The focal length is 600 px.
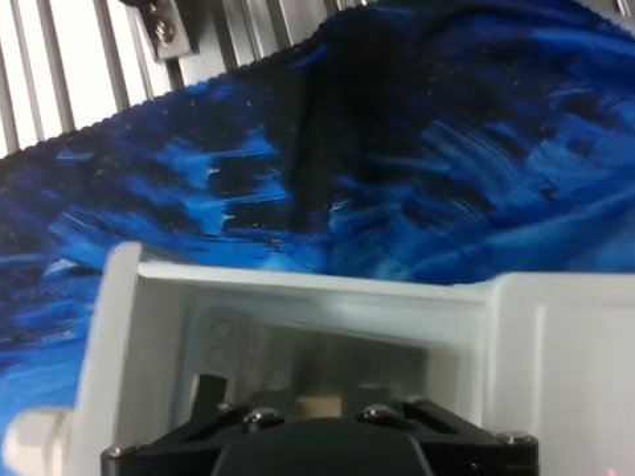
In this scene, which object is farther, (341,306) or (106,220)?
(106,220)

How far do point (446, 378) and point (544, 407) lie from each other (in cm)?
8.3

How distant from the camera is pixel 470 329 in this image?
10.92 inches

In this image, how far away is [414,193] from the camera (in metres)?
0.40

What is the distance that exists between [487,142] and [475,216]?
5.2 cm

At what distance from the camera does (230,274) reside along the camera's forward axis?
8.49 inches

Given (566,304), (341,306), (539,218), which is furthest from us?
(539,218)

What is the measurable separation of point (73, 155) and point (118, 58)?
7.5cm

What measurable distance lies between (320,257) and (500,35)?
7.88 inches

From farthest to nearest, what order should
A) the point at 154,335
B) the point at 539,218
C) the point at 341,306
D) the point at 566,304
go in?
1. the point at 539,218
2. the point at 341,306
3. the point at 154,335
4. the point at 566,304

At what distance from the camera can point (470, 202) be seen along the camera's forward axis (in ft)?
1.31

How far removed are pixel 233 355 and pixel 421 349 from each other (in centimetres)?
8.8

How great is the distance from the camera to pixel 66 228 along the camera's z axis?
404mm

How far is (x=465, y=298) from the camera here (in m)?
0.21

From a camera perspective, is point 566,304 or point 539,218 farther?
point 539,218

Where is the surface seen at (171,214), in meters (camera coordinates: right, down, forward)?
(-0.098, -0.016, 0.404)

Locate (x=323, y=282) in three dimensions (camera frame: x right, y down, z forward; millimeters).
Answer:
(2, 16, 216)

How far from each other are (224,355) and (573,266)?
245mm

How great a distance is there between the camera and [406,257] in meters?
0.40

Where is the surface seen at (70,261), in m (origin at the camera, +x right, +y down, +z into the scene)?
(-0.163, 0.015, 0.401)

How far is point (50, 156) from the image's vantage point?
41.1 cm

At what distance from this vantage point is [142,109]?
16.24 inches

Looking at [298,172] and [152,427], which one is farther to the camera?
[298,172]
